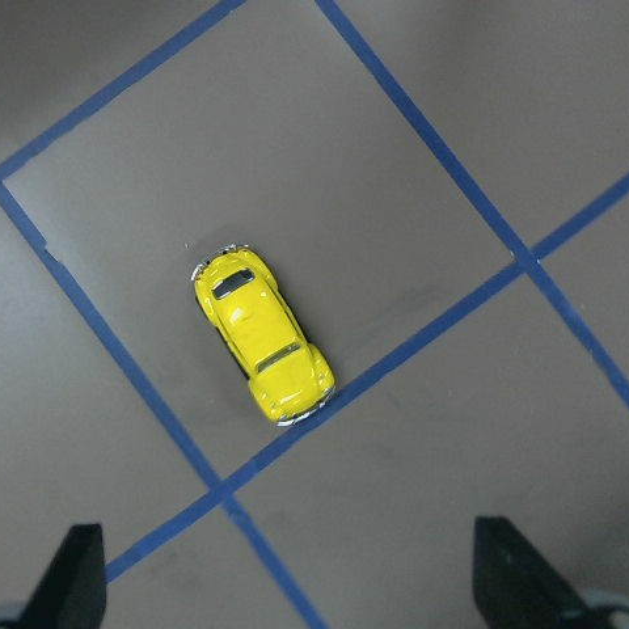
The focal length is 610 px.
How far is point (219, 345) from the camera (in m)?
0.357
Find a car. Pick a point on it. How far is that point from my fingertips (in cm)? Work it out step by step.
Where the fingertips would meet: pixel (284, 534), depth ≈ 16.0 cm
Car: pixel (285, 367), depth ≈ 33.6 cm
Ahead = object depth − fingertip depth = 33.6 − 16.0 = 17.6 cm
Right of the fingertips ≈ 1.3 cm
Down from the fingertips ≈ -2.8 cm
Straight-line distance = √(ahead² + right² + down²) = √(17.6² + 1.3² + (-2.8)²) = 17.9 cm
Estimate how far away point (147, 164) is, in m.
0.361
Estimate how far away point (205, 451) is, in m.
0.355
